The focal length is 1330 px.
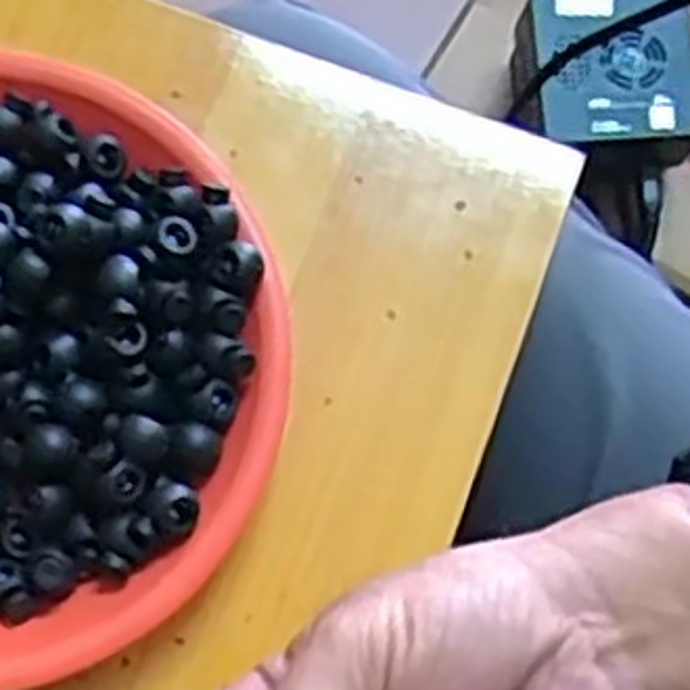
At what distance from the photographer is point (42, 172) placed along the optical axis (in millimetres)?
408

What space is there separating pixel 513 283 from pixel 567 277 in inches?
1.40

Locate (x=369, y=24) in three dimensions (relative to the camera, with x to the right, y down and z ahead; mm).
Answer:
(18, -258, 1091)

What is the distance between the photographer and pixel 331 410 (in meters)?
0.420

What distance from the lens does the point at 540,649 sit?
321 millimetres

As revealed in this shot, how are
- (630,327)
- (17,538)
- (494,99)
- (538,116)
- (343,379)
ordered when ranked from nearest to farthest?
(17,538)
(343,379)
(630,327)
(538,116)
(494,99)

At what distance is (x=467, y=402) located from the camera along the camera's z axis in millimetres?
429

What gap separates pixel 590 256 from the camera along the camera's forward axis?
0.483 meters

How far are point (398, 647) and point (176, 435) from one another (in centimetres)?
10.5

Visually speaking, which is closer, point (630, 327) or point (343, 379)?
point (343, 379)

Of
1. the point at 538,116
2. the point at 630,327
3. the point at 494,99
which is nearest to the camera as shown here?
the point at 630,327

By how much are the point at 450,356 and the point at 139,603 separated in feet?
0.429

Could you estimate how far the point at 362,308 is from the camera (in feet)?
1.415

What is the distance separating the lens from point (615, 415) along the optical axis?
466 millimetres

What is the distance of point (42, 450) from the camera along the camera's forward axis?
375 mm

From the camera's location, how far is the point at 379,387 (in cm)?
42.6

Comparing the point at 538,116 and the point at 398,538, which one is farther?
the point at 538,116

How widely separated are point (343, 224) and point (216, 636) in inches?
5.51

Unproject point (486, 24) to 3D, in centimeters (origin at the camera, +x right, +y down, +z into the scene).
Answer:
(6.9, -15.9, 67.8)

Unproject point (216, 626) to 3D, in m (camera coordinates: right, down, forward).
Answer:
(-0.039, 0.084, 0.396)

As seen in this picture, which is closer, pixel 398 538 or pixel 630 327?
pixel 398 538

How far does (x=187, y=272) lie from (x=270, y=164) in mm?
66

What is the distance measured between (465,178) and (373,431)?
0.091m
